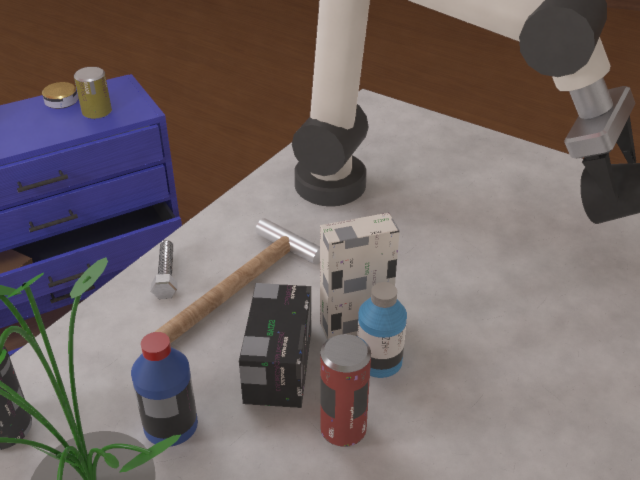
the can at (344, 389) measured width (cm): 5.1
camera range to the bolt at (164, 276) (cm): 106.0
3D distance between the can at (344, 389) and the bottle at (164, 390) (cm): 18.9
